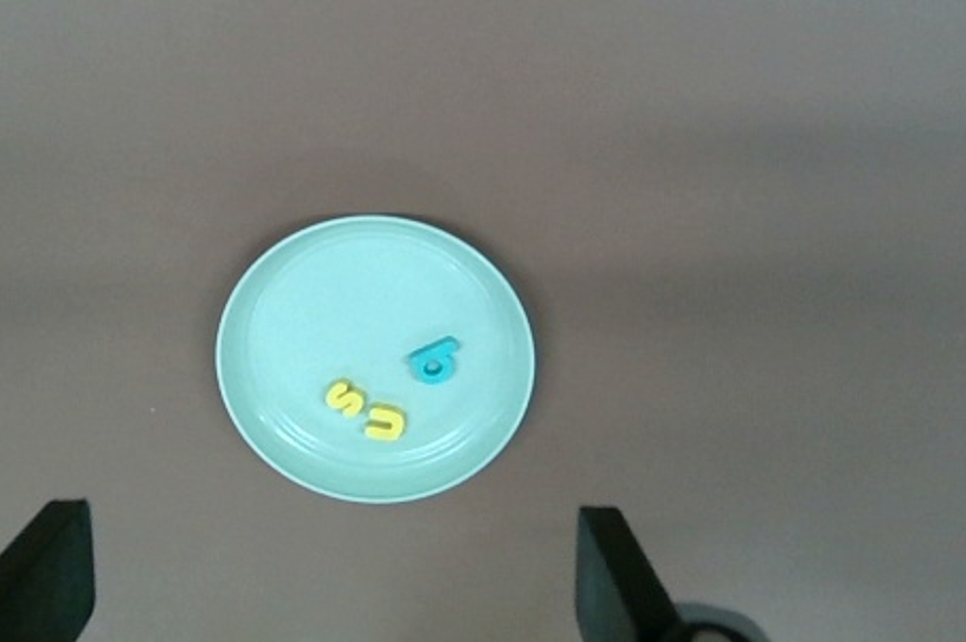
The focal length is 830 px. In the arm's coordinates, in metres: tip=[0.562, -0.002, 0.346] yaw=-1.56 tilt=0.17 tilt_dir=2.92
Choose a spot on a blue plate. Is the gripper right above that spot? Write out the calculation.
Blue plate: at (375, 343)
Where the gripper would land: (394, 165)
Error right in the picture ≈ -0.013 m
Error up in the picture ≈ -0.116 m
Picture right, in the arm's axes = (cos(yaw), sin(yaw)) = (cos(-1.56), sin(-1.56)) = (0.011, -1.000)
Picture up, in the arm's axes = (-sin(yaw), cos(yaw)) = (1.000, 0.011)
Move = error right × picture right + error up × picture up = -0.013 × (0.011, -1.000) + (-0.116) × (1.000, 0.011) = (-0.116, 0.012) m
New position = tip + move = (0.562, -0.002) + (-0.116, 0.012) = (0.446, 0.010) m
Distance to move = √((-0.116)² + 0.012²) = 0.117 m
Lined up (within 0.02 m)? 0.117 ≥ 0.02, so no
